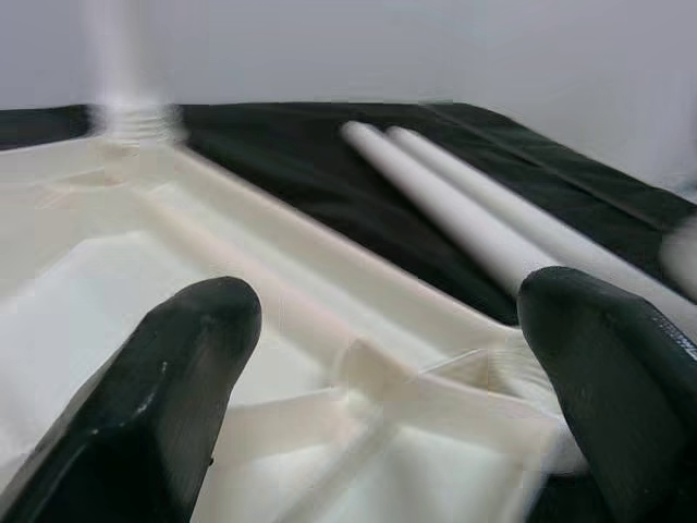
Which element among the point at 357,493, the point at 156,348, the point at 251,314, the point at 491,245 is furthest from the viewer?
the point at 491,245

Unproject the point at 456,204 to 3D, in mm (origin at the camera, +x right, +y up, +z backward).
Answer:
(87, 43, -354)

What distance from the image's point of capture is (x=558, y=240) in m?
0.32

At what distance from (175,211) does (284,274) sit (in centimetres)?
8.8

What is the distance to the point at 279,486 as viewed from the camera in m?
0.16

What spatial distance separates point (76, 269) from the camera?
242 mm

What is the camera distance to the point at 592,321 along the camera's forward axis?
0.07 m

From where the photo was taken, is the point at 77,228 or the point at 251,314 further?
the point at 77,228

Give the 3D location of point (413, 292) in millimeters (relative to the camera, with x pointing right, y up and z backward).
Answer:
(35, -18, -234)

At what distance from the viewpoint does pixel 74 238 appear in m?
0.25

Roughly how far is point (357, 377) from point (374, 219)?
0.17 metres

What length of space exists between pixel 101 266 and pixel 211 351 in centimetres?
20.8

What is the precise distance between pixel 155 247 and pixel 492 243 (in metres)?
0.23

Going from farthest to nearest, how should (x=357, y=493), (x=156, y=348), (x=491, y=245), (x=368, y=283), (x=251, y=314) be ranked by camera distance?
(x=491, y=245)
(x=368, y=283)
(x=357, y=493)
(x=251, y=314)
(x=156, y=348)

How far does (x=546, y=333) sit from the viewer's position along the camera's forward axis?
91 mm

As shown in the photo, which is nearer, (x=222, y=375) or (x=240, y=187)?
(x=222, y=375)

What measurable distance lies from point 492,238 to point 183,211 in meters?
0.21

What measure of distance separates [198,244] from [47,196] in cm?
9.0

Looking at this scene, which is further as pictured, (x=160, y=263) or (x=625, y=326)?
(x=160, y=263)

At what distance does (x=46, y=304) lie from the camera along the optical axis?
0.22 metres

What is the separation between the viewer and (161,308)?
7.7cm

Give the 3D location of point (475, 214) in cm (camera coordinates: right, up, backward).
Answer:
(9.8, 3.3, -33.9)

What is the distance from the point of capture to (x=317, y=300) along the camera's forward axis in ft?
0.85
